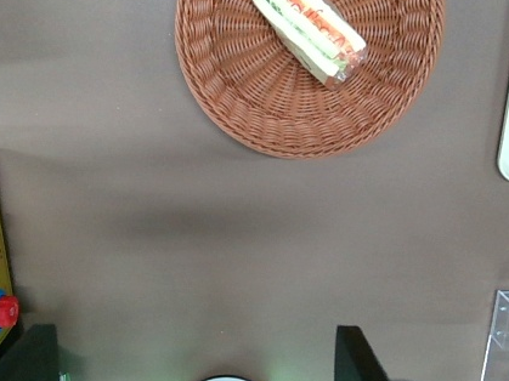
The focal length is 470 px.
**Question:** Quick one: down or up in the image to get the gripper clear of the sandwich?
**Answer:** down

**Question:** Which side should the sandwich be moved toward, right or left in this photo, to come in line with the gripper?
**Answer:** left

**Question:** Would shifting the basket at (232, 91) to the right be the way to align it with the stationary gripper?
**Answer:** no

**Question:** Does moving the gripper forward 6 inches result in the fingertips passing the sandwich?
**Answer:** no

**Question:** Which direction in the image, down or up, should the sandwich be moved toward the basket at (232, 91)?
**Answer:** down

